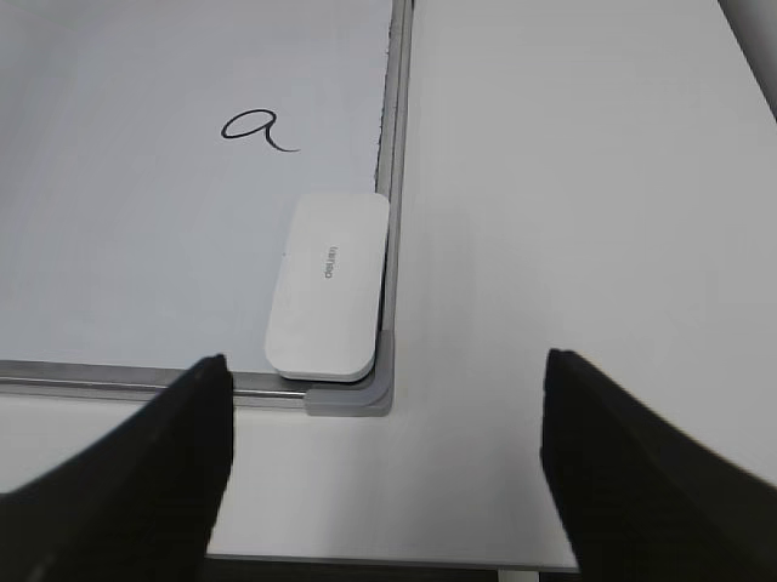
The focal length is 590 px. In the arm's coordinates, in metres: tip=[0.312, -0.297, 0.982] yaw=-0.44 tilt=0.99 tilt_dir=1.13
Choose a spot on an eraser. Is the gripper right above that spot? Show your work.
Eraser: at (328, 287)
Where the gripper would land: (378, 545)
Gap right in the image ≈ -0.029 m
Gap up in the image ≈ 0.134 m
Image right, in the arm's axes = (cos(yaw), sin(yaw)) = (cos(-0.44), sin(-0.44)) = (0.905, -0.426)
Image up, in the arm's axes = (-sin(yaw), cos(yaw)) = (0.426, 0.905)
Move = gap right × image right + gap up × image up = -0.029 × (0.905, -0.426) + 0.134 × (0.426, 0.905) = (0.031, 0.134) m
Goal = tip + move = (0.312, -0.297) + (0.031, 0.134) = (0.343, -0.163) m
Distance to move = √(0.031² + 0.134²) = 0.138 m
Lined up (within 0.02 m)? 0.138 ≥ 0.02, so no
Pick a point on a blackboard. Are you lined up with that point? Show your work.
Blackboard: at (146, 241)
Where the gripper would land: (378, 545)
Gap right in the image ≈ -0.157 m
Gap up in the image ≈ 0.192 m
Image right, in the arm's axes = (cos(yaw), sin(yaw)) = (cos(-0.44), sin(-0.44)) = (0.905, -0.426)
Image up, in the arm's axes = (-sin(yaw), cos(yaw)) = (0.426, 0.905)
Move = gap right × image right + gap up × image up = -0.157 × (0.905, -0.426) + 0.192 × (0.426, 0.905) = (-0.060, 0.241) m
Goal = tip + move = (0.312, -0.297) + (-0.060, 0.241) = (0.252, -0.056) m
Distance to move = √((-0.060)² + 0.241²) = 0.248 m
Lined up (within 0.02 m)? 0.248 ≥ 0.02, so no
